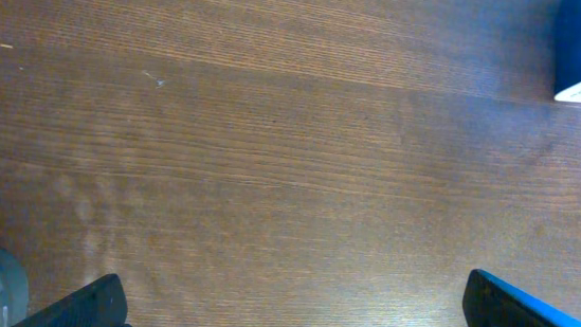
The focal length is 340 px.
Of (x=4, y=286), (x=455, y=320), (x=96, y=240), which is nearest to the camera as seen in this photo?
(x=4, y=286)

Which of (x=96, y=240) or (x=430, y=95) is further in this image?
(x=430, y=95)

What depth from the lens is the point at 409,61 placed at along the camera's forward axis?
1.082ft

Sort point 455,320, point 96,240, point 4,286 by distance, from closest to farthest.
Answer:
point 4,286 → point 96,240 → point 455,320

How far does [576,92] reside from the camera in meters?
0.323

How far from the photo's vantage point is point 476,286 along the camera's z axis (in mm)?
88

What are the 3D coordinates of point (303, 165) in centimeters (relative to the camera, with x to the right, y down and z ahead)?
(1.2, 0.2, 31.5)

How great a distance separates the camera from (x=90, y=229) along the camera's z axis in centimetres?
29.4

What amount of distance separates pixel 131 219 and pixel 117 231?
15 mm

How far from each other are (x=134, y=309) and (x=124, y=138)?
148mm

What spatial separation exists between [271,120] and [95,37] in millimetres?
168

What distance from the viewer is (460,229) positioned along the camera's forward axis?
0.328 meters

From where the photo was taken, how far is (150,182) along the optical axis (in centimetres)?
30.1

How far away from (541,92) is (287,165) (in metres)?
0.271

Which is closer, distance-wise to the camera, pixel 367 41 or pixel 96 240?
pixel 96 240

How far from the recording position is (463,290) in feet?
1.067

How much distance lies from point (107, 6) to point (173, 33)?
6.0 centimetres

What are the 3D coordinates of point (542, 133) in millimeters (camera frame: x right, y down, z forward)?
(256, -30, 341)

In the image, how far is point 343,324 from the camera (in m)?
0.312

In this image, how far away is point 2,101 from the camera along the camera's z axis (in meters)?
0.292

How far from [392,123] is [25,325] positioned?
1.006ft

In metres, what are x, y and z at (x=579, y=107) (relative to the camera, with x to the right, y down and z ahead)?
(0.299, -0.058, 0.347)

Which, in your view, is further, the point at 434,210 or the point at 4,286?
the point at 434,210
